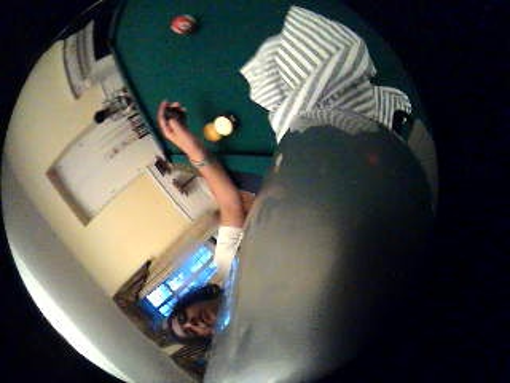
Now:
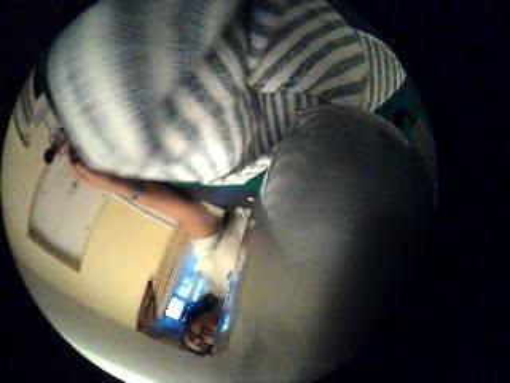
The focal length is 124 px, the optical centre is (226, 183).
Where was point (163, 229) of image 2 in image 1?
[181, 218]
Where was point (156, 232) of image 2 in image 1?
[174, 218]
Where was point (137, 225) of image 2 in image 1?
[159, 206]
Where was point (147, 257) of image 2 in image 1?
[156, 238]
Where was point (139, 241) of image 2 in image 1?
[155, 221]
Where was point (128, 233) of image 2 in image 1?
[148, 210]
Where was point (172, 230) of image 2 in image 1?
[189, 223]
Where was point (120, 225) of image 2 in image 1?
[143, 201]
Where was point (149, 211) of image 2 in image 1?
[173, 197]
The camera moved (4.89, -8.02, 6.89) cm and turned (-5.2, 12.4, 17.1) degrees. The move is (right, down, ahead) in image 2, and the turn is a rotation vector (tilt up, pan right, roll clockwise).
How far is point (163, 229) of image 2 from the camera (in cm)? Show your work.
Same point in image 1: (181, 218)
Lens distortion: too large to triangulate
Depth by eye ~ 228.3 cm
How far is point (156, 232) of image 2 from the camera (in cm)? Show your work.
Same point in image 1: (174, 218)
Lens distortion: too large to triangulate
Depth by eye ~ 220.4 cm
